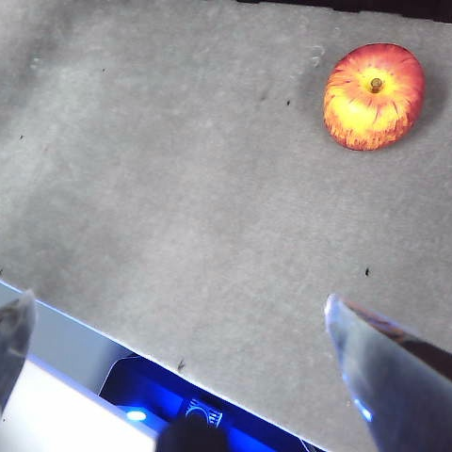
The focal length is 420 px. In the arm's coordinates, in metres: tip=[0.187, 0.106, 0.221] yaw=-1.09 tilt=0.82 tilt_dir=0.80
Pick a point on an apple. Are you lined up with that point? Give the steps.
Apple: at (375, 88)
Where the gripper would land if lowered straight down: (271, 364)
Offset right in the picture ≈ 0.093 m
Offset up in the picture ≈ 0.176 m
Picture right, in the arm's axes = (cos(yaw), sin(yaw)) = (cos(-1.09), sin(-1.09)) = (0.462, -0.887)
Picture up, in the arm's axes = (-sin(yaw), cos(yaw)) = (0.887, 0.462)
Move = offset right * picture right + offset up * picture up = 0.093 * (0.462, -0.887) + 0.176 * (0.887, 0.462) = (0.199, -0.001) m
Goal = tip + move = (0.187, 0.106) + (0.199, -0.001) = (0.386, 0.105) m
Distance to move = sqrt(0.199^2 + (-0.001)^2) = 0.199 m
Lined up (within 0.02 m)? 0.199 >= 0.02, so no
